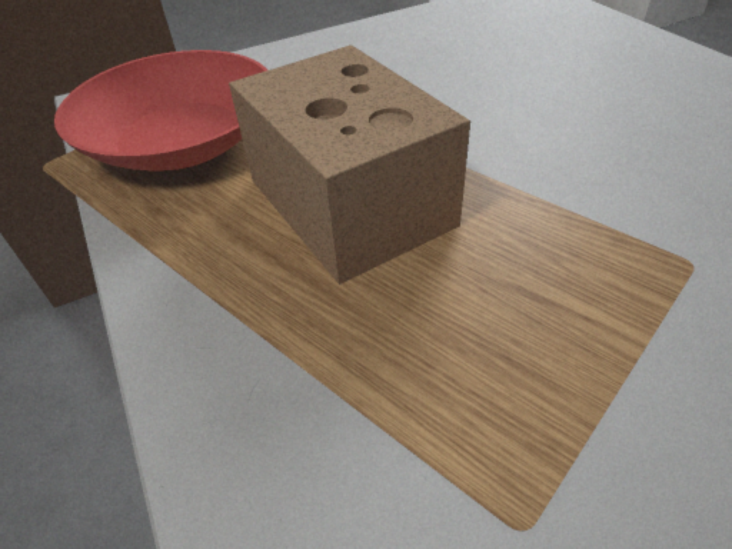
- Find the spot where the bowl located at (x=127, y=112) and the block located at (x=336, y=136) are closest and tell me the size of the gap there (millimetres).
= 7
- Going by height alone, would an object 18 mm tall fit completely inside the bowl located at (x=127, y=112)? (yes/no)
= yes
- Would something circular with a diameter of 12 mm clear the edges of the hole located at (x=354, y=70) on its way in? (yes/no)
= yes
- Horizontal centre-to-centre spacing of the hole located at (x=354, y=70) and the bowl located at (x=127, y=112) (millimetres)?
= 158
